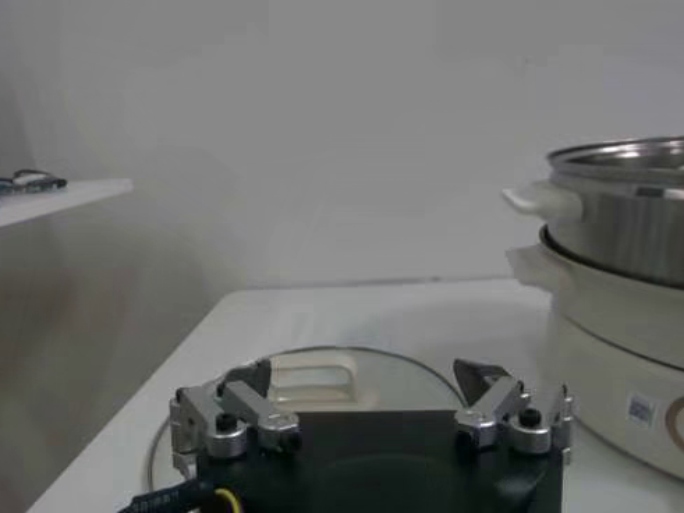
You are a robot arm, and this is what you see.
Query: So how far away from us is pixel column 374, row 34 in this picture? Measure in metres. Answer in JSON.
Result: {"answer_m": 0.659}
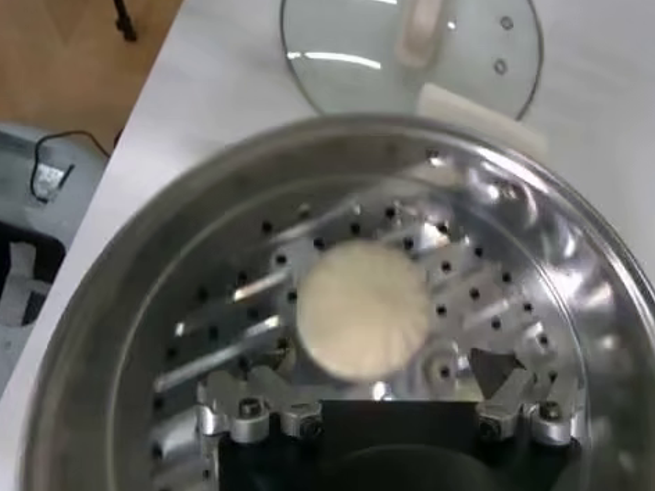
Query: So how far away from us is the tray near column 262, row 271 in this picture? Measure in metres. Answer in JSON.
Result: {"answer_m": 0.277}
